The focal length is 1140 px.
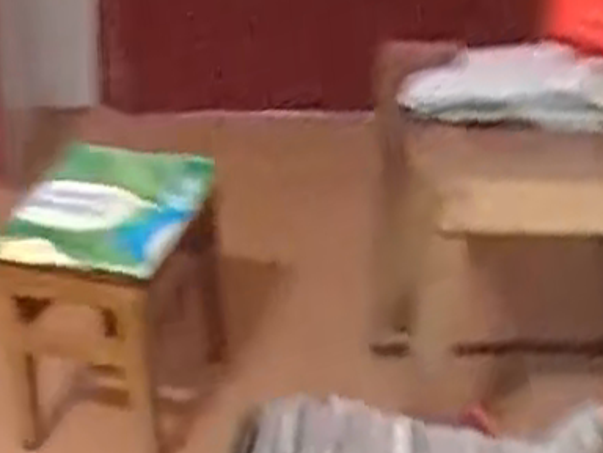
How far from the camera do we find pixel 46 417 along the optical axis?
1590 millimetres

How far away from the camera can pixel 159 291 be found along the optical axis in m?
1.67

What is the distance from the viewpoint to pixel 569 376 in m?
1.90

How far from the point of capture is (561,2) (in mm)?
1571

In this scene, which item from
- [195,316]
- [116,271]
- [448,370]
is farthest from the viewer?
[448,370]

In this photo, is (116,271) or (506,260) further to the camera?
(506,260)

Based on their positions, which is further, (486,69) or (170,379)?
(170,379)

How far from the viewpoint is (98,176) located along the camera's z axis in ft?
5.39

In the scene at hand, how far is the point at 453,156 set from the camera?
149.9 centimetres

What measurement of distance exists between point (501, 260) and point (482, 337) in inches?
5.82

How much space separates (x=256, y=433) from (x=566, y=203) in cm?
50.2

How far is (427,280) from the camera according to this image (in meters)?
1.82

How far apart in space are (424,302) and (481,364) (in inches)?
6.24

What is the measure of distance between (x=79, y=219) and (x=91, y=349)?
0.18 metres

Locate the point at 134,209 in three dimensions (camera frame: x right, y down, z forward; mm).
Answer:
(-237, -23, 1616)

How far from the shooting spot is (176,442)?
1.81 m

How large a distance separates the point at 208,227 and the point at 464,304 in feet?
1.47

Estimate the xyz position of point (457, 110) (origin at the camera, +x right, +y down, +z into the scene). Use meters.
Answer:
(0.202, -0.149, 1.470)

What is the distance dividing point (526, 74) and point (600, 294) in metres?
0.49

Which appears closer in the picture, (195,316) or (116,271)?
(116,271)

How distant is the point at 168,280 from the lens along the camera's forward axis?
1705 millimetres

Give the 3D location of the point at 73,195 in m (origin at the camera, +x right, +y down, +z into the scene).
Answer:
(-0.321, -0.043, 1.601)

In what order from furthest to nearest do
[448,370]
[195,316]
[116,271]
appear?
[448,370] → [195,316] → [116,271]
